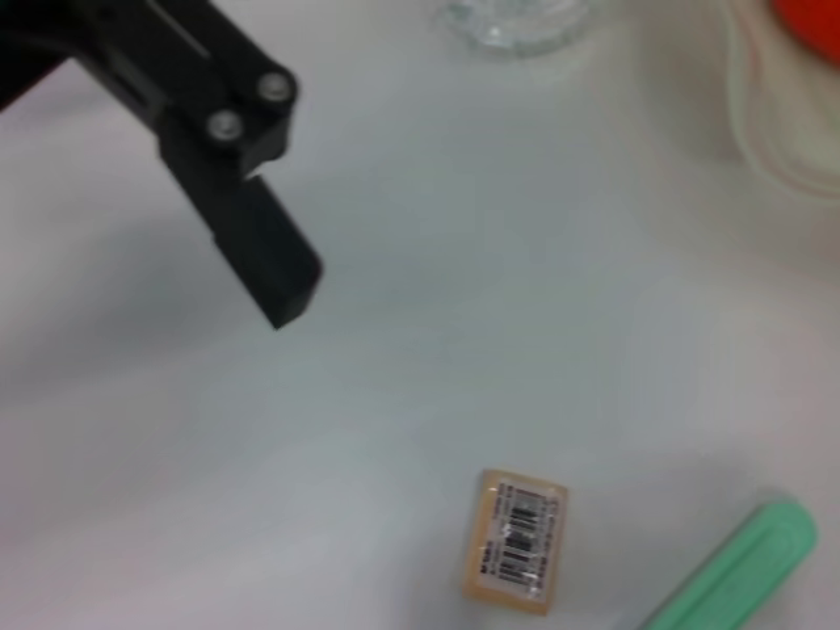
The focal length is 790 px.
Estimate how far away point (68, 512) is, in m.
0.209
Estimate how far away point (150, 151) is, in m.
0.243
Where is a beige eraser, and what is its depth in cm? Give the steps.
Pixel: (517, 530)
Endpoints: (473, 533), (558, 550)
Size in the image = √((558 − 473)² + (550 − 533)²) = 87 px
Physical size ≈ 2.1 cm
Distance = focal length × physical size / size in the image = 790 × 2.1 / 87 = 19.1 cm
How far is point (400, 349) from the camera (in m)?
0.225
